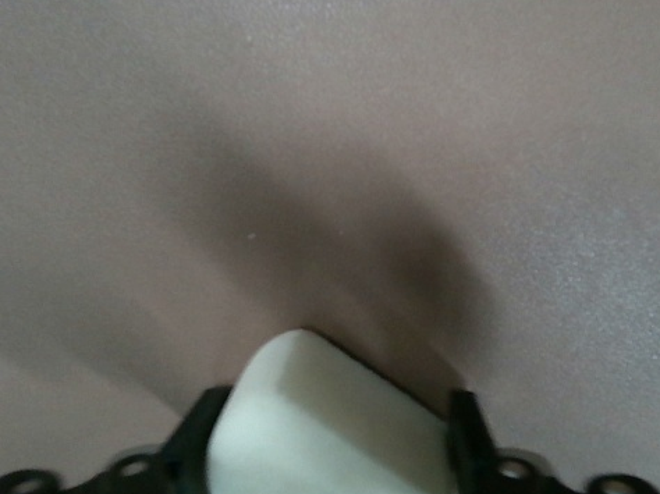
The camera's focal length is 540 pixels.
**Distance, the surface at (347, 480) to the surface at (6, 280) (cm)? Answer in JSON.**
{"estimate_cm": 11}

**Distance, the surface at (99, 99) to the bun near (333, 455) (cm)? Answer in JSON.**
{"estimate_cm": 10}

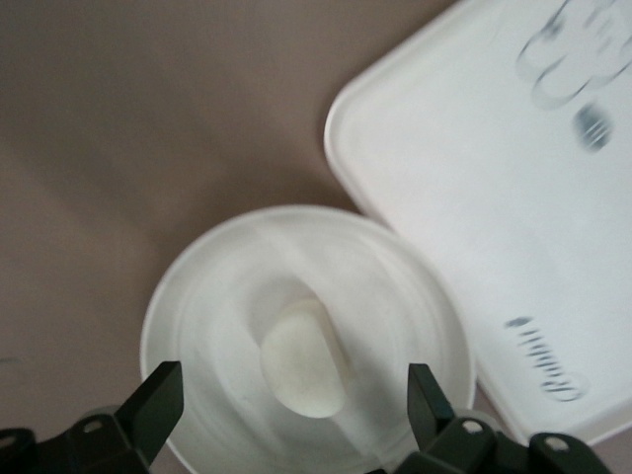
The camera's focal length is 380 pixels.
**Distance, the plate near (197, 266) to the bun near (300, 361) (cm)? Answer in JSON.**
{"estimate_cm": 8}

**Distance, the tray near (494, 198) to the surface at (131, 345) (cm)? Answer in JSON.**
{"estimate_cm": 26}

